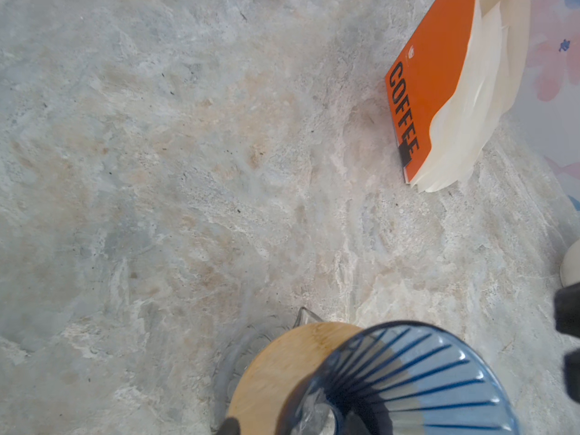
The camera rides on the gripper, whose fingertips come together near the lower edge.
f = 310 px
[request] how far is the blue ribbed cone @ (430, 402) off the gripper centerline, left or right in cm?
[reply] Roughly 5.9 cm right for the blue ribbed cone @ (430, 402).
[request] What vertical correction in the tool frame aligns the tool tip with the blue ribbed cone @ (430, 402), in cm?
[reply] The up/down offset of the blue ribbed cone @ (430, 402) from the tool axis, in the end effector's frame, is 2.3 cm down.
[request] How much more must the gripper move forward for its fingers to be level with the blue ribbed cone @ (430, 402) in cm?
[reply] Looks like 2.8 cm.
